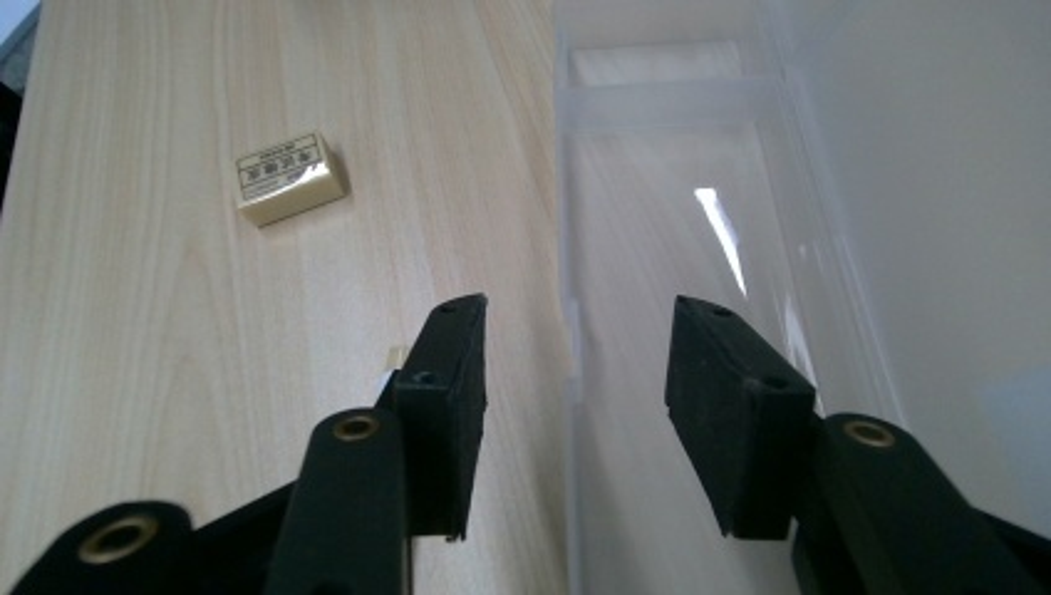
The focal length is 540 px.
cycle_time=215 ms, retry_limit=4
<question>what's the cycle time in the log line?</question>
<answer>The cycle time is 215 ms.</answer>
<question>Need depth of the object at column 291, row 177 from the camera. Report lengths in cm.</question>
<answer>17.5 cm from the camera.</answer>
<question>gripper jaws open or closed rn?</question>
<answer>The jaws are open.</answer>
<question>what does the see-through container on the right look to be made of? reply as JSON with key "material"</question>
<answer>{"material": "clear plastic"}</answer>
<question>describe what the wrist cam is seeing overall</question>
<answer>A black two-finger gripper is reaching over a light wood-grain surface. A small gold-coloured block with dark printing on top lies on the left, and a clear plastic container sits on the right. Something small is mostly hidden behind the left finger.</answer>
